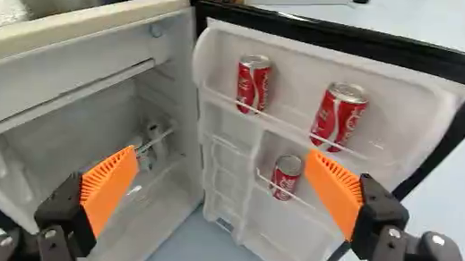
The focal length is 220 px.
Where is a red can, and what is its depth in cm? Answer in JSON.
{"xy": [345, 101], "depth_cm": 29.1}
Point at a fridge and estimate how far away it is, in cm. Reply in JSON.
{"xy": [37, 96], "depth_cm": 36.8}
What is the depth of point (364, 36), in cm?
29.2
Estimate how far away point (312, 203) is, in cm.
45.3
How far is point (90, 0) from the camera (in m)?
0.39
